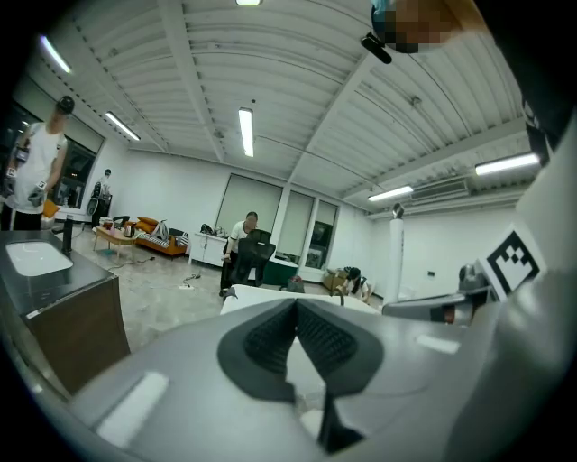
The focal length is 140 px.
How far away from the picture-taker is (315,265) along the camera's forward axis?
3.972m

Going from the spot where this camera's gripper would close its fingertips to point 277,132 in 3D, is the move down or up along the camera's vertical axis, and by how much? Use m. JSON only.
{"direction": "up", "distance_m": 1.760}

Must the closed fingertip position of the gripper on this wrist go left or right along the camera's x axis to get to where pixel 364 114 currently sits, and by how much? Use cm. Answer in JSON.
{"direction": "right", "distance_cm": 94.5}

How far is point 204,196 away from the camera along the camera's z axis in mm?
3184

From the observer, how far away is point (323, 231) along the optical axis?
406.6 cm

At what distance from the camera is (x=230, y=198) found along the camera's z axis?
3.426 meters

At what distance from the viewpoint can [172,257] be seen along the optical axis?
2560 mm

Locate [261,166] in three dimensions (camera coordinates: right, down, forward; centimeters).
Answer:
(-75.5, -169.4, 334.3)

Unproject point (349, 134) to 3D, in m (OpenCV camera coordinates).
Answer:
(0.907, -1.482, 1.748)

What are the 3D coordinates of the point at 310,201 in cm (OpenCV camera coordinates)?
(59.8, -87.0, 398.5)

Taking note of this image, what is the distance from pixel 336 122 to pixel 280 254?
320.4 cm

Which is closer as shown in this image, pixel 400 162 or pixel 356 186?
pixel 400 162

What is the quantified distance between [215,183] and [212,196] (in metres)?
0.360

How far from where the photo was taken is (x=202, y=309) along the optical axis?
133.3cm

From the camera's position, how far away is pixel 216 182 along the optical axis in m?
3.279

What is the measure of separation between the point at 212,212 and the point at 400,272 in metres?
3.827

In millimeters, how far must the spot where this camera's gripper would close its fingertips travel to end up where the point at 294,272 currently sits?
3099

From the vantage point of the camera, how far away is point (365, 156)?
2110mm

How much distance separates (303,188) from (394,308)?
3984 millimetres

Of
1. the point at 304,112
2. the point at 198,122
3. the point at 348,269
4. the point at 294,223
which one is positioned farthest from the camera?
the point at 294,223

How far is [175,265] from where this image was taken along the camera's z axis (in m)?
2.238

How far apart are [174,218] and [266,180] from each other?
107.14 inches

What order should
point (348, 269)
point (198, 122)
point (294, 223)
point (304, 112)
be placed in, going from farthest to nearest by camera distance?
point (294, 223)
point (348, 269)
point (198, 122)
point (304, 112)

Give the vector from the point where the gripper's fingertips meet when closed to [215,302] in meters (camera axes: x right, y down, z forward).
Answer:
(-1.027, 0.932, 1.483)

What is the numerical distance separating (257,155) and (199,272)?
9.433 feet

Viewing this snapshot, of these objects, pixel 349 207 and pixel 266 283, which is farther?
pixel 349 207

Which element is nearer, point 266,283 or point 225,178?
point 266,283
